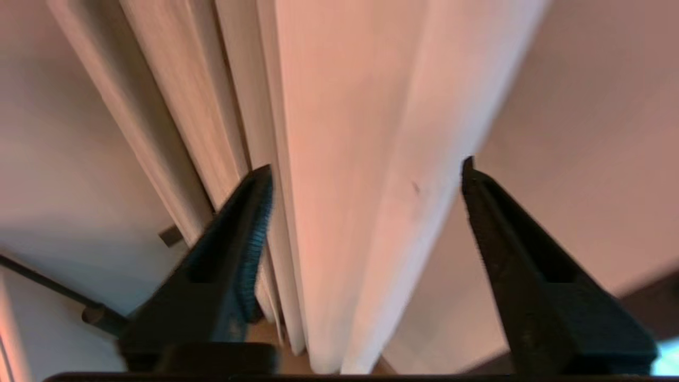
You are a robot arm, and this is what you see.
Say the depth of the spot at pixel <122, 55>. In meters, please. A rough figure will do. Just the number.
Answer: 0.39
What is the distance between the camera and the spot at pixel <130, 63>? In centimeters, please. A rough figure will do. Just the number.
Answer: 40
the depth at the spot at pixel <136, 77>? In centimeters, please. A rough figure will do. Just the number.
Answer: 42
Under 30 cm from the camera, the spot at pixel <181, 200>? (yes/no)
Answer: no
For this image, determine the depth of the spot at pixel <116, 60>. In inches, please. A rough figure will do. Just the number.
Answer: 15
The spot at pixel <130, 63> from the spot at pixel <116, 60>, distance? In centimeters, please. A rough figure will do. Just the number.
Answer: 2
